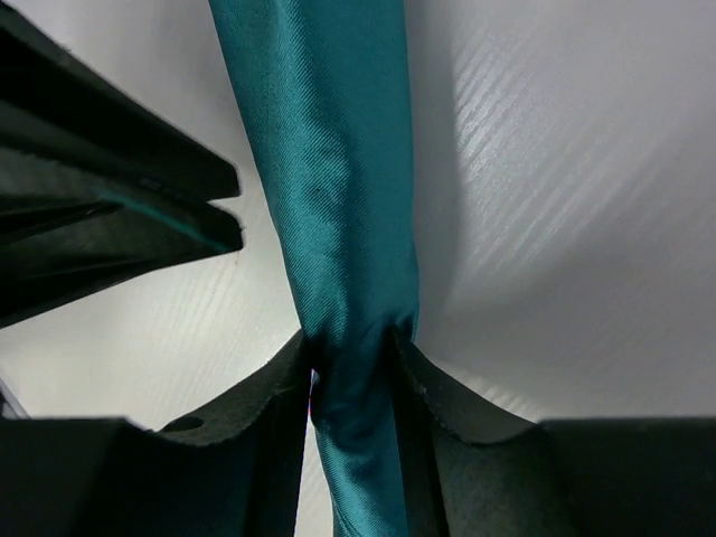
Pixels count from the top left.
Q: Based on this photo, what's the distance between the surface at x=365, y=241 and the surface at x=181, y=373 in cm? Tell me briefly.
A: My estimate is 16.1 cm.
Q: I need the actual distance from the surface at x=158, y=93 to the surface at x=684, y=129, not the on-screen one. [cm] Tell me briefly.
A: My estimate is 18.0 cm.
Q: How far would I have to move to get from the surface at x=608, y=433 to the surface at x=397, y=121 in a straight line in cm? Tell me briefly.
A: Around 9.6 cm.
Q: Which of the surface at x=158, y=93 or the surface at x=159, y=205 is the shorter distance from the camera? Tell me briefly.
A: Looks like the surface at x=159, y=205.
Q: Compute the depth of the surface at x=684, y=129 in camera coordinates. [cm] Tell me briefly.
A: Depth: 9.7 cm.
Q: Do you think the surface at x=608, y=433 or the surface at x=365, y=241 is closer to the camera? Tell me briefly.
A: The closer one is the surface at x=608, y=433.
